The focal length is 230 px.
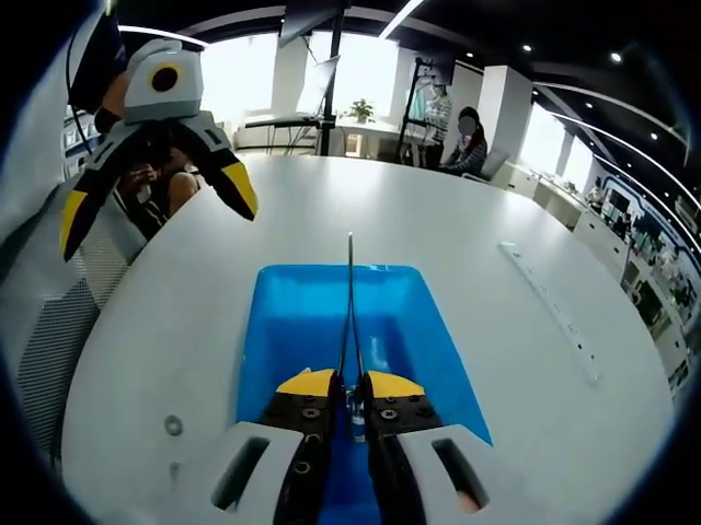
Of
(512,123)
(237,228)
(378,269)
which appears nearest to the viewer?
(378,269)

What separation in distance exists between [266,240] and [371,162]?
20.51 inches

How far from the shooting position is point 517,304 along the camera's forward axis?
0.775 ft

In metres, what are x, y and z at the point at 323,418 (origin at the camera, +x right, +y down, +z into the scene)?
(-0.009, 0.050, 0.065)

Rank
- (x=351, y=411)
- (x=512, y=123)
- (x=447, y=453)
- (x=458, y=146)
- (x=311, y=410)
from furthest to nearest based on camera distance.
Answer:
(x=512, y=123) > (x=458, y=146) > (x=351, y=411) > (x=311, y=410) > (x=447, y=453)

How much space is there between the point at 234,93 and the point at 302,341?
181.03 inches

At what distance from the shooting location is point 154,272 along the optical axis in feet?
0.658

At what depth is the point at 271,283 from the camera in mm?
158

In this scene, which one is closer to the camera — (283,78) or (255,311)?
(255,311)

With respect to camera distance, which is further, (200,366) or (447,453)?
(200,366)

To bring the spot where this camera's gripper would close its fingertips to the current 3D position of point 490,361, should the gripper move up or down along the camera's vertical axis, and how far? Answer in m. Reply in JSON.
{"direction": "down", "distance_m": 0.024}

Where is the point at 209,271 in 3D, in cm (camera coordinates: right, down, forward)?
(-15.4, 0.4, 21.8)

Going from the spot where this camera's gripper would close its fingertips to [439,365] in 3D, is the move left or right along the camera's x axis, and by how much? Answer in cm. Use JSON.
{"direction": "right", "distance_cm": 5.2}

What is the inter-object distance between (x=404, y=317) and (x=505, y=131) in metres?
4.347

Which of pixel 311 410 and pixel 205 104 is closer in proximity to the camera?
pixel 311 410

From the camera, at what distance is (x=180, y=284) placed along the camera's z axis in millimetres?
196

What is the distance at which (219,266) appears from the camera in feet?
0.742

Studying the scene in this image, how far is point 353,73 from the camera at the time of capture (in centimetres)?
281.9

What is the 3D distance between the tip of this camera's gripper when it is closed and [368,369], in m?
0.039

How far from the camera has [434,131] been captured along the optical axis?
188.0 cm

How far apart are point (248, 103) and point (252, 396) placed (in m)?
4.569

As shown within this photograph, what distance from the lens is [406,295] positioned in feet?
0.594

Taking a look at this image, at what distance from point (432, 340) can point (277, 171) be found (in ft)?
1.683

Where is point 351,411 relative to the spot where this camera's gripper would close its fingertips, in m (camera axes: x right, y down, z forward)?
(-0.005, 0.032, 0.004)

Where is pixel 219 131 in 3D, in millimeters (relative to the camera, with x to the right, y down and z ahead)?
(-119, -123, 156)

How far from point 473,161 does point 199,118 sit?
7.132 feet

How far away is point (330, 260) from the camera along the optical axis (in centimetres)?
25.8
